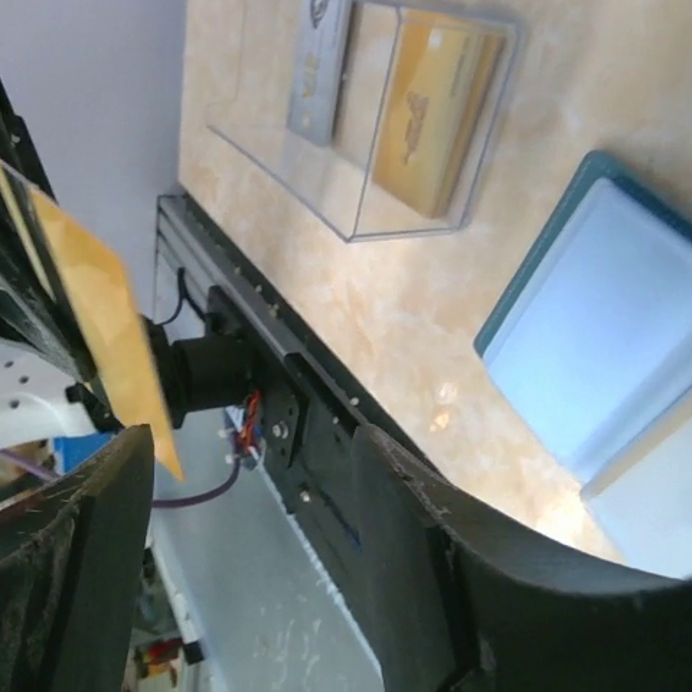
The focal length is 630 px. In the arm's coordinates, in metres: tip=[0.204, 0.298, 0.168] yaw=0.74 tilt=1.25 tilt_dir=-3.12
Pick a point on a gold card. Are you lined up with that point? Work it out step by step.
Gold card: pixel (450, 49)
Spot straight below the gripper: (648, 380)
Gap right in the image ≈ -0.114 m
Gap up in the image ≈ 0.131 m
Image right, in the arm's axes = (cos(yaw), sin(yaw)) = (cos(0.74), sin(0.74)) = (0.738, 0.674)
Image up, in the arm's axes = (-sin(yaw), cos(yaw)) = (-0.674, 0.738)
Move = gap right × image right + gap up × image up = -0.114 × (0.738, 0.674) + 0.131 × (-0.674, 0.738) = (-0.172, 0.020) m
Goal = tip + move = (0.204, 0.298) + (-0.172, 0.020) = (0.032, 0.318) m
Length of the move = √((-0.172)² + 0.020²) = 0.173 m
Lined up (within 0.02 m)? 0.173 ≥ 0.02, so no
